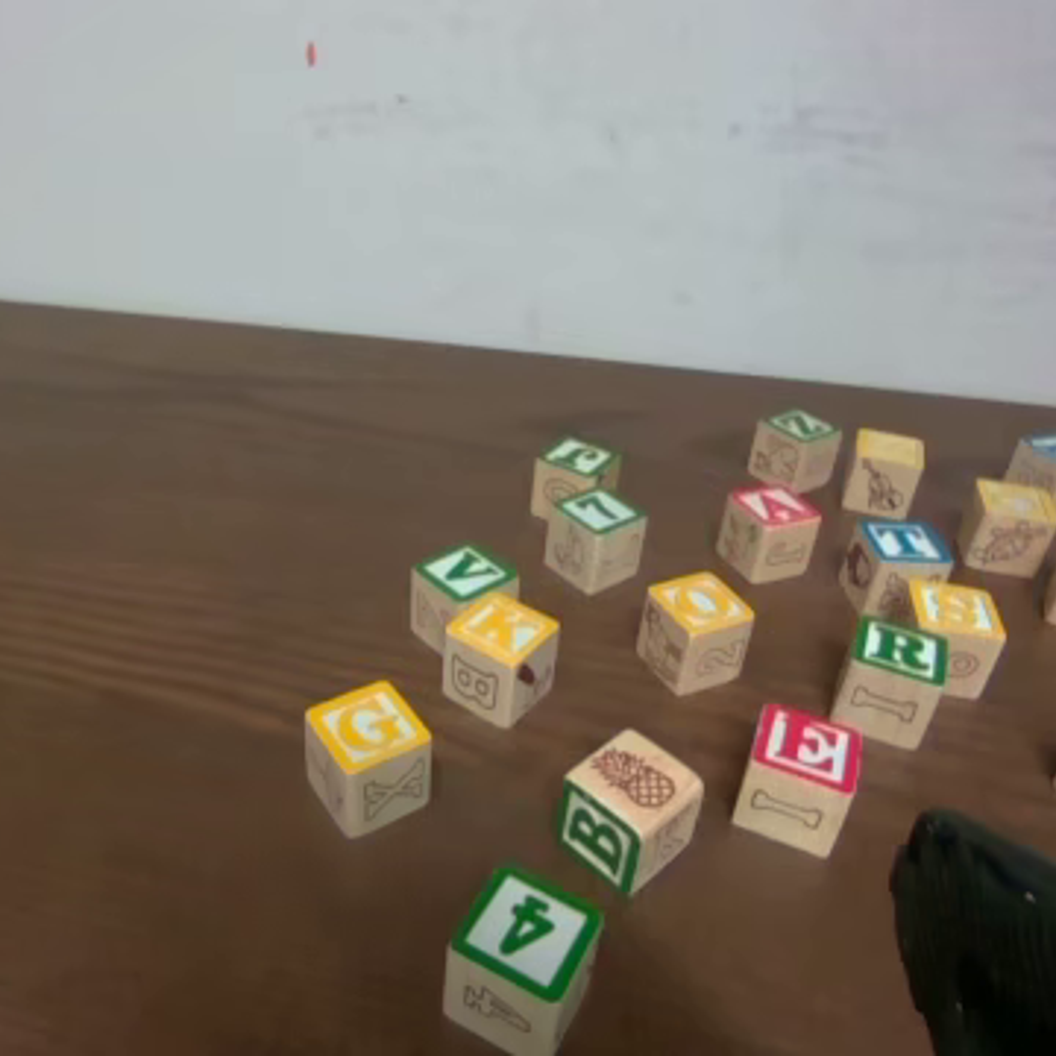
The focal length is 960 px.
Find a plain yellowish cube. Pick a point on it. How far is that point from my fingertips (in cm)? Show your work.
Where the fingertips would meet: pixel (419, 866), depth ~ 9.5 cm
Plain yellowish cube: pixel (699, 617), depth ~ 34.0 cm
Ahead = object depth - fingertip depth = 34.0 - 9.5 = 24.5 cm
Right of the fingertips ~ 9.7 cm
Down from the fingertips ~ -0.2 cm
Total distance = sqrt(ahead**2 + right**2 + down**2) = sqrt(24.5**2 + 9.7**2 + (-0.2)**2) = 26.4 cm
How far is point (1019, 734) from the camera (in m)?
0.34
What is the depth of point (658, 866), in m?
0.28
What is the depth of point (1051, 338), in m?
0.55
